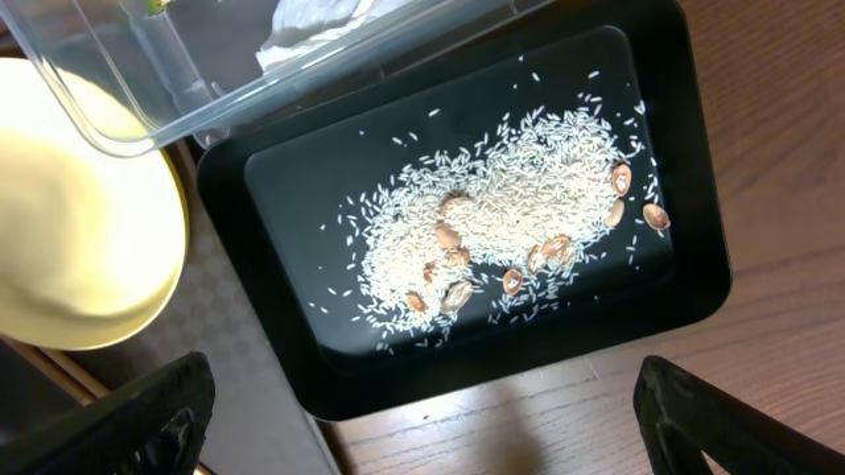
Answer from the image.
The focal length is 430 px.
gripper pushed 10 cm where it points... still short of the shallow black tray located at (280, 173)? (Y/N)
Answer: Y.
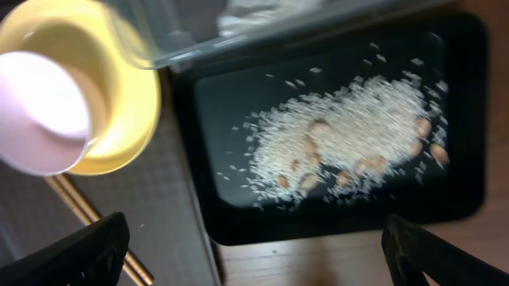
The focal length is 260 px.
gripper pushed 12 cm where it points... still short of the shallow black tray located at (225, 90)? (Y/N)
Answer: Y.
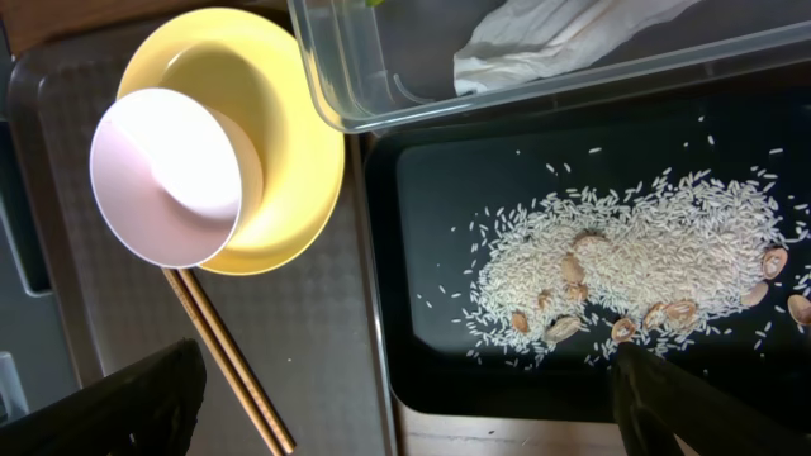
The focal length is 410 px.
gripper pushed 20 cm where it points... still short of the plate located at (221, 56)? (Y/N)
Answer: Y.
